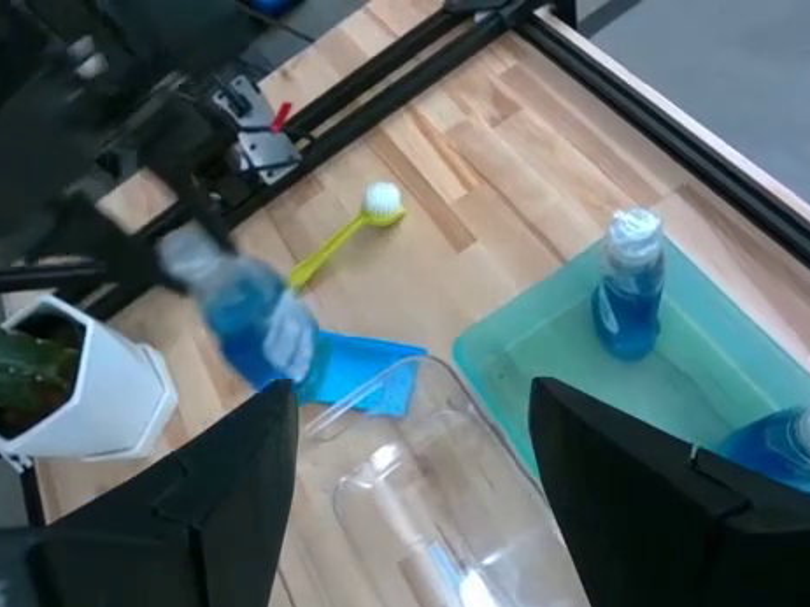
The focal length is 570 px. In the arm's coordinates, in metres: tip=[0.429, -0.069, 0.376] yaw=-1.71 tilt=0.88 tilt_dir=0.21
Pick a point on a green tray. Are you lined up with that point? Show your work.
Green tray: pixel (716, 378)
Spot straight below the gripper: (581, 544)
Offset right in the picture ≈ 0.118 m
Offset up in the picture ≈ 0.117 m
Picture right, in the arm's axes = (cos(yaw), sin(yaw)) = (cos(-1.71), sin(-1.71)) = (-0.139, -0.990)
Picture up, in the arm's axes = (-sin(yaw), cos(yaw)) = (0.990, -0.139)
Move = offset right × picture right + offset up × picture up = 0.118 × (-0.139, -0.990) + 0.117 × (0.990, -0.139) = (0.099, -0.133) m
Target = tip + move = (0.429, -0.069) + (0.099, -0.133) = (0.528, -0.202) m
Distance to move = √(0.099² + (-0.133)²) = 0.166 m
Lined up (within 0.02 m)? 0.166 ≥ 0.02, so no
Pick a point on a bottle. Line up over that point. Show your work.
Bottle: pixel (630, 288)
Spot straight below the gripper: (581, 544)
Offset right in the picture ≈ 0.061 m
Offset up in the picture ≈ 0.146 m
Picture right, in the arm's axes = (cos(yaw), sin(yaw)) = (cos(-1.71), sin(-1.71)) = (-0.139, -0.990)
Picture up, in the arm's axes = (-sin(yaw), cos(yaw)) = (0.990, -0.139)
Move = offset right × picture right + offset up × picture up = 0.061 × (-0.139, -0.990) + 0.146 × (0.990, -0.139) = (0.136, -0.081) m
Target = tip + move = (0.429, -0.069) + (0.136, -0.081) = (0.565, -0.150) m
Distance to move = √(0.136² + (-0.081)²) = 0.158 m
Already lined up (within 0.02 m)? 0.158 ≥ 0.02, so no
